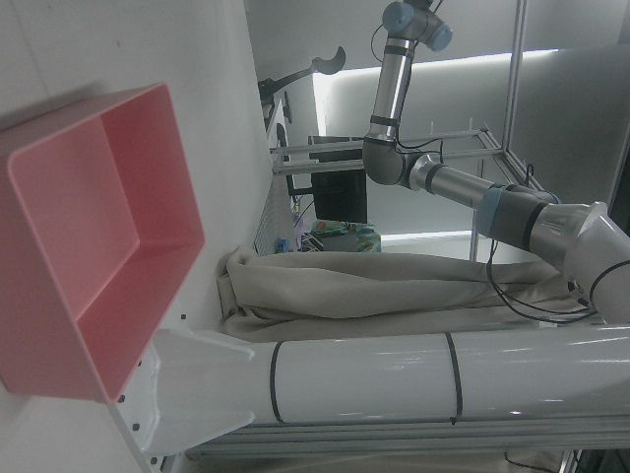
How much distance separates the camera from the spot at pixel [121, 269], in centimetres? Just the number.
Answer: 63.1
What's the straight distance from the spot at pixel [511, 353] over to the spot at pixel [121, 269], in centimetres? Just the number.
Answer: 55.7
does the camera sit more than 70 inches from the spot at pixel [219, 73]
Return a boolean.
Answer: False
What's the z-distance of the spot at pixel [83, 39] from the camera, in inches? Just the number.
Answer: 23.0
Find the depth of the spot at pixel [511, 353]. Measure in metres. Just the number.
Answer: 0.639
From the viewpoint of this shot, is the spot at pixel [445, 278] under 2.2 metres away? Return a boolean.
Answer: True
